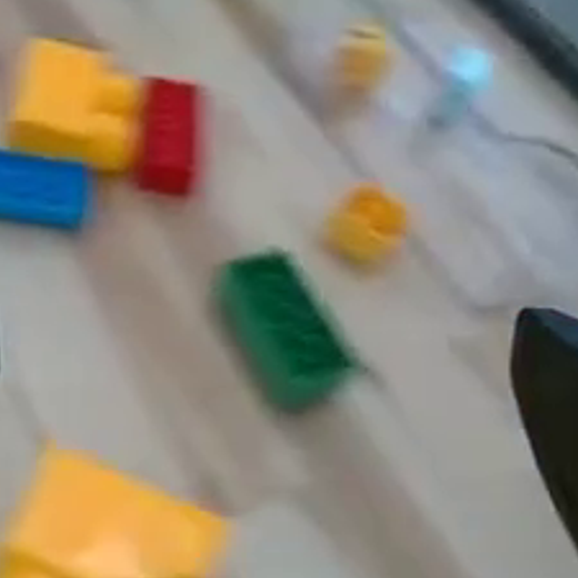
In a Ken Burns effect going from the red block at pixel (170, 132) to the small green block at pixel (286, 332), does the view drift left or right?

Right.

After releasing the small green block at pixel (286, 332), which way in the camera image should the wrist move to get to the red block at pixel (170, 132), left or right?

Left.

